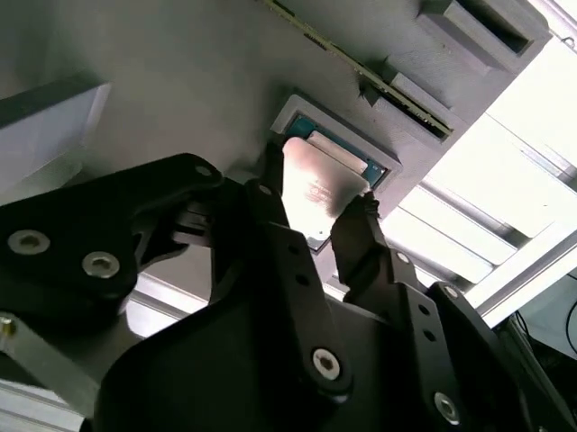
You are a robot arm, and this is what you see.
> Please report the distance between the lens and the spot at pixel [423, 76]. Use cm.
14.5 centimetres
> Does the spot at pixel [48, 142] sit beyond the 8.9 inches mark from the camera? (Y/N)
N
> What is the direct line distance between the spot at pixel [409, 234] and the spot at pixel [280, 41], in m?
0.119 metres
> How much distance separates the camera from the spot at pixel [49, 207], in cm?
7.3 centimetres
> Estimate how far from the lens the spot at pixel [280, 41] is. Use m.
0.141 metres
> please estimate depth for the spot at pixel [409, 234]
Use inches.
7.7 inches
